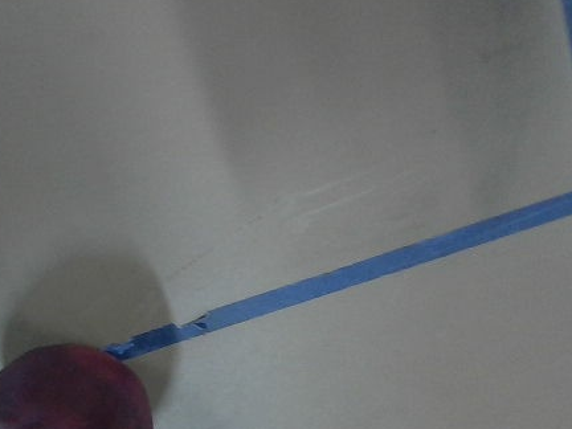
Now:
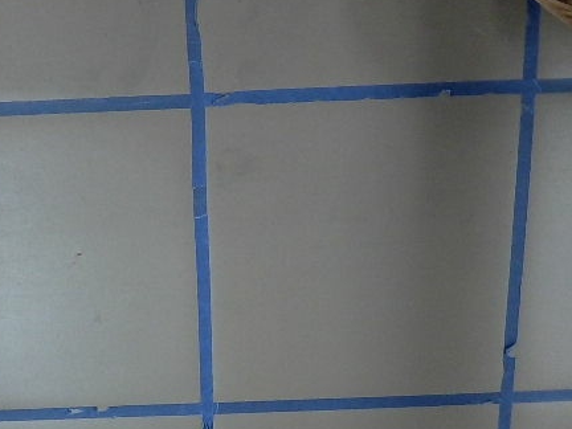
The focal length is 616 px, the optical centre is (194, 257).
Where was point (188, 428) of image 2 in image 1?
out of view
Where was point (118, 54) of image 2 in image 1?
[463, 157]
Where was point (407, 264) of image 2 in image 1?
out of view
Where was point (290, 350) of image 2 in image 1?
out of view
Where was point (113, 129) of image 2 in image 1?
[472, 275]
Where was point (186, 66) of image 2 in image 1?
out of view
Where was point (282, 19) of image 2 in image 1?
out of view
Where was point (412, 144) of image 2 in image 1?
out of view
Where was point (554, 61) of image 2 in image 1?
out of view
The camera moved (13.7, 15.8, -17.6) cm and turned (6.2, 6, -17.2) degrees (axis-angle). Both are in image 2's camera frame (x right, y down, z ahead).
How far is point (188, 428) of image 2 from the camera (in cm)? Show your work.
Same point in image 1: out of view, so can't triangulate
Estimated depth ~ 49.3 cm
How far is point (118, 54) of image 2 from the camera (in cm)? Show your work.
Same point in image 1: (463, 157)
Lens distortion: small
Corrected for the turn = (463, 157) rotated by (-6.2, -6, 17.2) degrees = (396, 297)
Shift in x = 396 - 118 = 278 px
Pixels from centre = 396 - 194 = 202 px
Depth = (focal length * move right - pixels from centre * move ahead) / shift = (616 * 13.7 - 202 * (-17.6)) / 278 = (8439.2 - (-3555.2)) / 278 = 11994.4 / 278 = 43.1 cm
